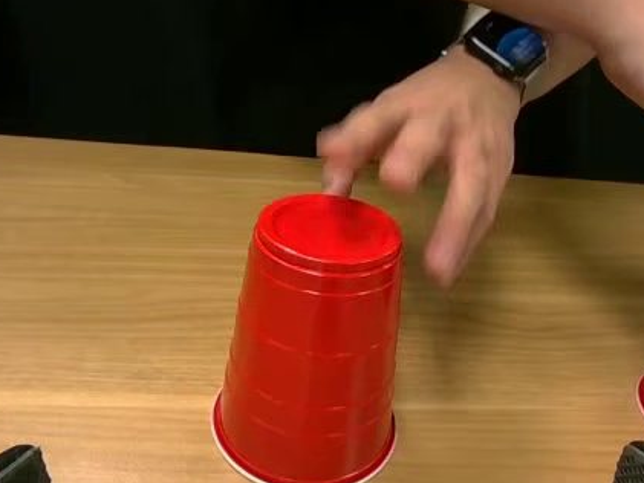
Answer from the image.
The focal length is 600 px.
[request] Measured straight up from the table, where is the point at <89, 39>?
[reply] 0.079 m
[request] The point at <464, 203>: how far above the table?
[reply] 0.117 m
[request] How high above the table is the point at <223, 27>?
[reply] 0.105 m
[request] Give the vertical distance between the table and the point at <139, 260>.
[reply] 0.000 m
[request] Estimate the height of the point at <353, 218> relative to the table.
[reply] 0.112 m
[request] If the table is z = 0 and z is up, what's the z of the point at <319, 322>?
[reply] 0.086 m
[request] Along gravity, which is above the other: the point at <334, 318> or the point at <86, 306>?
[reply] the point at <334, 318>
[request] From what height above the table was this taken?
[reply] 0.229 m
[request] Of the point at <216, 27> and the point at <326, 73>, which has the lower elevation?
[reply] the point at <326, 73>
